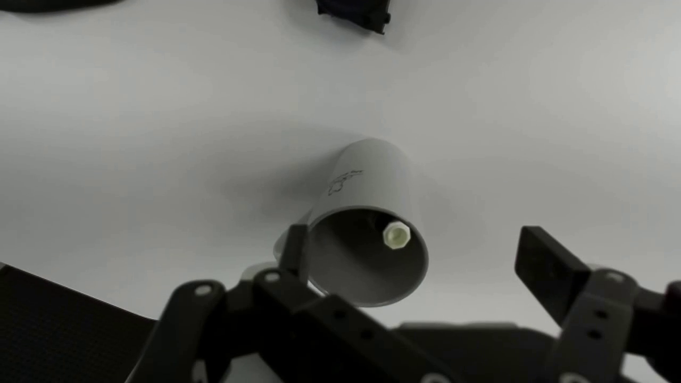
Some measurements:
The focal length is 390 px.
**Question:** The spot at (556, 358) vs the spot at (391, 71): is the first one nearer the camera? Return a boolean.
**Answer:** True

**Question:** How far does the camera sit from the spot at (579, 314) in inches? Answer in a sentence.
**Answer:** That's 4 inches.

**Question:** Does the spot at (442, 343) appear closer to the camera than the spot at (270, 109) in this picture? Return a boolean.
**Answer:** True

